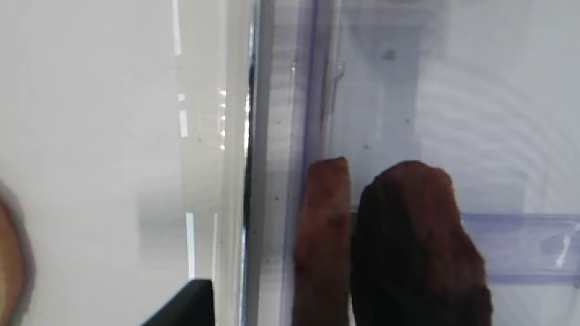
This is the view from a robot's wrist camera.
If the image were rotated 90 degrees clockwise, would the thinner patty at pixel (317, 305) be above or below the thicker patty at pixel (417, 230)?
Above.
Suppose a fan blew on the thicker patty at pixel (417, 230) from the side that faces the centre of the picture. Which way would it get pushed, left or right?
Right.
